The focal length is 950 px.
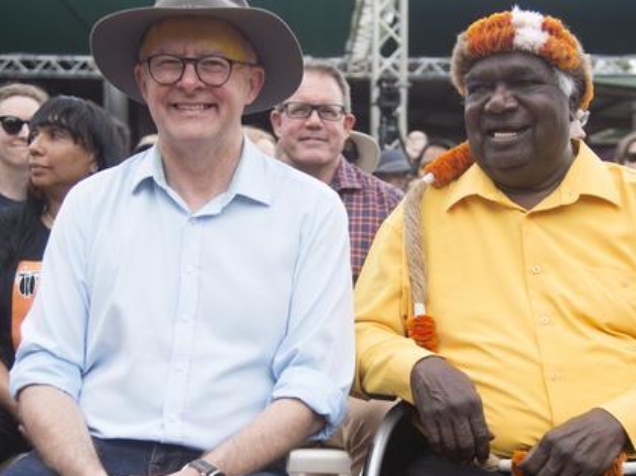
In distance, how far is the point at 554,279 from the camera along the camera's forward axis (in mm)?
2508

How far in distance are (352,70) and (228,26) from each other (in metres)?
9.04

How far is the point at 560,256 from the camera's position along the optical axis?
253cm

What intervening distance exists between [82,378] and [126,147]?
1590 millimetres

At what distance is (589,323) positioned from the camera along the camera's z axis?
8.14 ft

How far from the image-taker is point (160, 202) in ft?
8.02

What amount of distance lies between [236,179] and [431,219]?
61cm

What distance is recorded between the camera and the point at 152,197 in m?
2.46

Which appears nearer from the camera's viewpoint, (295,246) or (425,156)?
(295,246)

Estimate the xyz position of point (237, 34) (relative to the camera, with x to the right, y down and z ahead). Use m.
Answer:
(-0.21, -0.53, 2.48)

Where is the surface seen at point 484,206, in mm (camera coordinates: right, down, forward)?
(468, -87, 2667)

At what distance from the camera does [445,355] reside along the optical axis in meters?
2.57

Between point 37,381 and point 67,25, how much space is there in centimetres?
1152

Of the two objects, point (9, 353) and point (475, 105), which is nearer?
point (475, 105)

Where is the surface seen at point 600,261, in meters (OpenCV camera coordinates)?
(0.75, 0.06, 2.52)

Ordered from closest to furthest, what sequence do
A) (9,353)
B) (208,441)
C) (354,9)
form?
1. (208,441)
2. (9,353)
3. (354,9)

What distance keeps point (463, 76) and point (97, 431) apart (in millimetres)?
1388

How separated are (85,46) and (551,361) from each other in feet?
41.4

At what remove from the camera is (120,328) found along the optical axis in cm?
233

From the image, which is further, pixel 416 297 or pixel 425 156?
pixel 425 156

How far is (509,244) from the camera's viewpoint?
8.50 feet

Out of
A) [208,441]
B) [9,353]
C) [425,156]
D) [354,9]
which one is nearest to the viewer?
[208,441]

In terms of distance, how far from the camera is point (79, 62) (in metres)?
13.5
